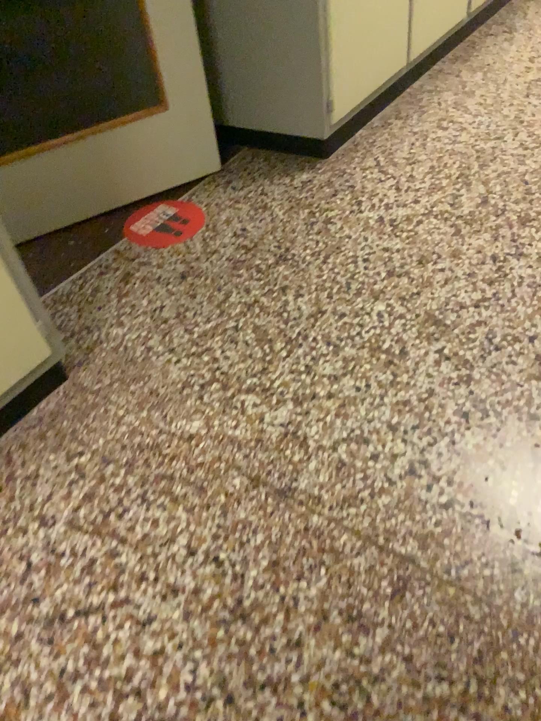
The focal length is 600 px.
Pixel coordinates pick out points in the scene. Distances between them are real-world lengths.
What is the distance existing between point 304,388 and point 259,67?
4.29 ft

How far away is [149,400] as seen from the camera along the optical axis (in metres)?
1.57

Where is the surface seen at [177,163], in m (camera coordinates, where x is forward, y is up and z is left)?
(2.25, 0.71, 0.35)

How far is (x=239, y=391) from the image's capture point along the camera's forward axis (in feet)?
5.12

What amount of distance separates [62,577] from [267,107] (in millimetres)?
1793

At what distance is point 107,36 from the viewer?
2.39 meters

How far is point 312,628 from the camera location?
3.69 ft

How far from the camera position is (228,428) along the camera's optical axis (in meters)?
1.48

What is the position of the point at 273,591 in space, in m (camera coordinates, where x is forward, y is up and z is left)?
(1.18, -0.47, -0.01)

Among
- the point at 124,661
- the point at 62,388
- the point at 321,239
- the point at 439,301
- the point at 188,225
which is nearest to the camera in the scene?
the point at 124,661

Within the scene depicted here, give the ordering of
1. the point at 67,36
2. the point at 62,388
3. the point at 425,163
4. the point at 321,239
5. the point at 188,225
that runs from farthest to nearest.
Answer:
1. the point at 67,36
2. the point at 425,163
3. the point at 188,225
4. the point at 321,239
5. the point at 62,388

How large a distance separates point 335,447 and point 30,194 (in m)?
1.41

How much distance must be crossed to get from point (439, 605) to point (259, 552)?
14.4 inches

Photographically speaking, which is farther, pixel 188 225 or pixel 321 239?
pixel 188 225

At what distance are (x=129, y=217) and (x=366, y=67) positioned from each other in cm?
108

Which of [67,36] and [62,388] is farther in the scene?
[67,36]

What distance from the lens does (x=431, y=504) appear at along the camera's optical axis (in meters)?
1.28

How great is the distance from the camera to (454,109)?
8.41ft

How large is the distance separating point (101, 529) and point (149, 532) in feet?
0.36

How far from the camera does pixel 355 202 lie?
6.99ft

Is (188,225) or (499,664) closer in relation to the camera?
(499,664)

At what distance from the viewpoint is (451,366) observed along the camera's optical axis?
5.08 feet

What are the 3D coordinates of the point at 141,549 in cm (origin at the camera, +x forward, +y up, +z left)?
(127, -42, 27)
